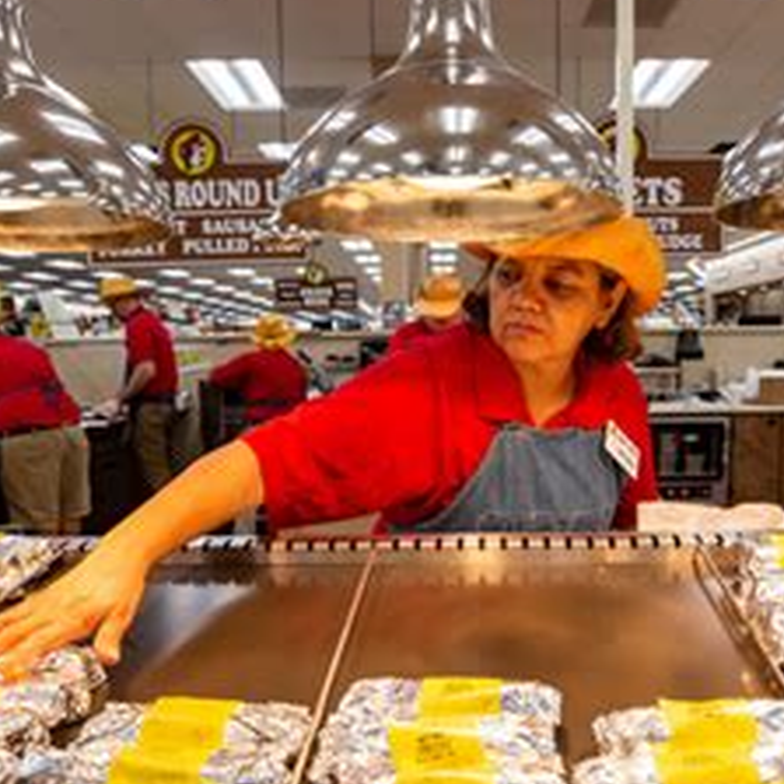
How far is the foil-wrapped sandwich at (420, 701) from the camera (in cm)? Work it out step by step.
Edge pixels: (342, 695), (562, 704)
Physical size ≈ 22.2 cm
Apparent size = √((562 - 342)² + (704 - 695)²) = 220 px
Focal length ≈ 870 px
Depth = focal length × physical size / apparent size = 870 × 22.2 / 220 = 87.8 cm
